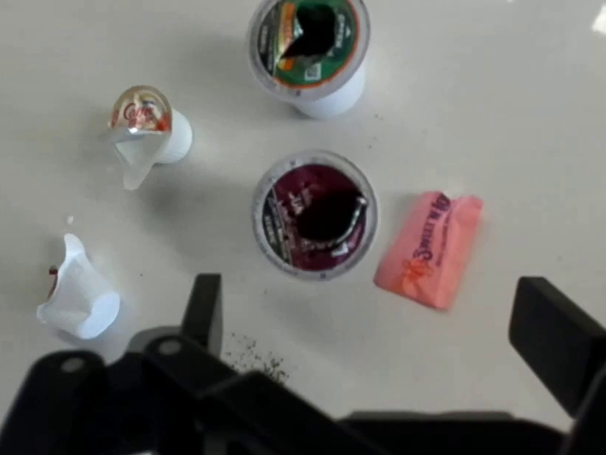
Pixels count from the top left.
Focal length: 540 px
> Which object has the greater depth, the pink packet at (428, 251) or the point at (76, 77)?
the point at (76, 77)
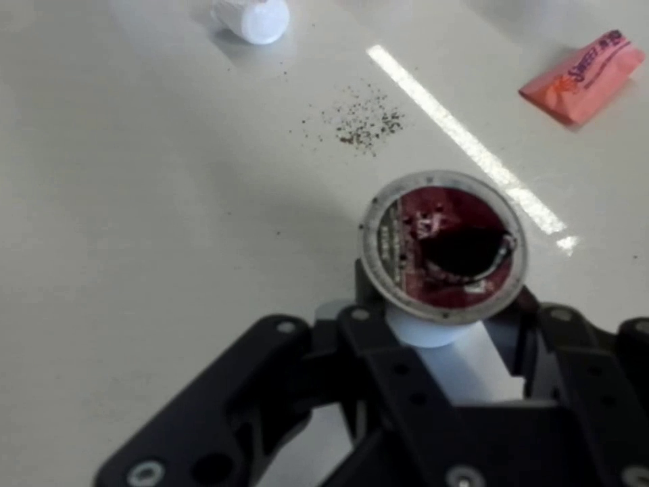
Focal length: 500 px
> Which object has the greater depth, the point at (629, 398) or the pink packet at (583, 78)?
the pink packet at (583, 78)
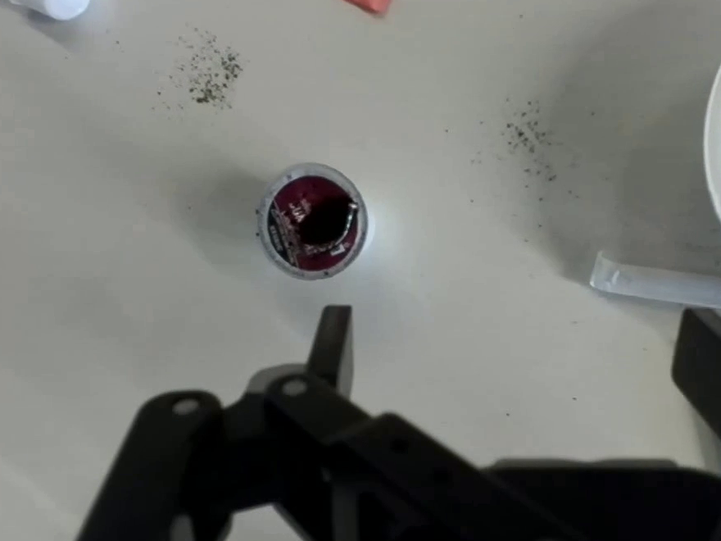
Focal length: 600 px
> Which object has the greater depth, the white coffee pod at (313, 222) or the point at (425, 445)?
the white coffee pod at (313, 222)
